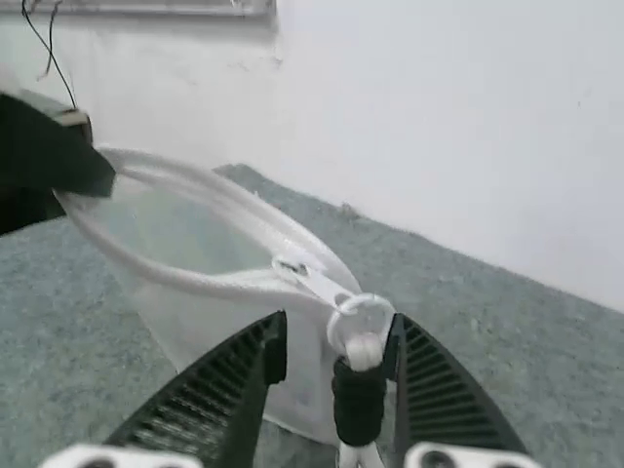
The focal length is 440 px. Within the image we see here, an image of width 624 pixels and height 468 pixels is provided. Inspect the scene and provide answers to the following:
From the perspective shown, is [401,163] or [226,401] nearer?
[226,401]

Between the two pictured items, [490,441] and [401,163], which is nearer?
[490,441]

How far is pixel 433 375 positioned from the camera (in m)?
0.098

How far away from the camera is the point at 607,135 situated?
0.366 m

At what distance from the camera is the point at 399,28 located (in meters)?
0.449

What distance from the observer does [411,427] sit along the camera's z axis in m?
0.084

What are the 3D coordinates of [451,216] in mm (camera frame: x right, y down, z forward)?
(149, -20, 497)

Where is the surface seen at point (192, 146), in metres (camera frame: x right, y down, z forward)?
(-0.232, -0.160, 0.798)

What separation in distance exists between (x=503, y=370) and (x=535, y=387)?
0.075 feet

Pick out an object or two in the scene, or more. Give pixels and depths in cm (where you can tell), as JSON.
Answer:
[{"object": "white wall", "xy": [439, 117], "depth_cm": 46.4}, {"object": "black stub", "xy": [360, 402]}]

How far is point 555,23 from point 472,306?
0.243 metres

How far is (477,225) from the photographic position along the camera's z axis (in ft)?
1.574

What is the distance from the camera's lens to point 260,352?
11.1 centimetres

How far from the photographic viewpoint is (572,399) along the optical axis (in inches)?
11.89

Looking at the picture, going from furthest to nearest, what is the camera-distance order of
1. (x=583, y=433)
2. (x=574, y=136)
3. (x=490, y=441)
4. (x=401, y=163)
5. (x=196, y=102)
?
1. (x=196, y=102)
2. (x=401, y=163)
3. (x=574, y=136)
4. (x=583, y=433)
5. (x=490, y=441)

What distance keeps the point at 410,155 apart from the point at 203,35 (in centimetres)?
37.0

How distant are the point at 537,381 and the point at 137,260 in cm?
28.4

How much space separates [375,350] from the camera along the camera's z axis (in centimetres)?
12.7
